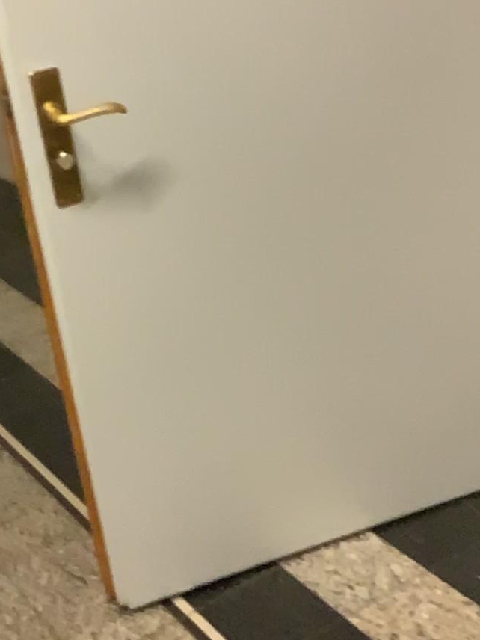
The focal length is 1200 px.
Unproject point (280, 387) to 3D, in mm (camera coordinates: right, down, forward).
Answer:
(76, 127, 2324)

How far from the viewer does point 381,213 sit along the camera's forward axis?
227 cm

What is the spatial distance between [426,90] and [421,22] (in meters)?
0.13

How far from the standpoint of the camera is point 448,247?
92.7 inches

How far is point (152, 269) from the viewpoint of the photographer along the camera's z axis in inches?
84.1

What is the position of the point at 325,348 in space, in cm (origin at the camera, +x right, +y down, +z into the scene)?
(16, 5, 233)

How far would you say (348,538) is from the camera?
2.48 meters

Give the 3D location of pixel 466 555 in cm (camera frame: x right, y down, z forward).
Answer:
(43, 45, 239)

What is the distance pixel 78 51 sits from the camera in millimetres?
1948

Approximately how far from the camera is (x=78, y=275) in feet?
6.83

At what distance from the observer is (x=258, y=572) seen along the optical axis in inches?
95.5

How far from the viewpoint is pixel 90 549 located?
97.5 inches

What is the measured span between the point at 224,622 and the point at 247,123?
3.07ft

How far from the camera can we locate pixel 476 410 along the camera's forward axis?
2527 mm
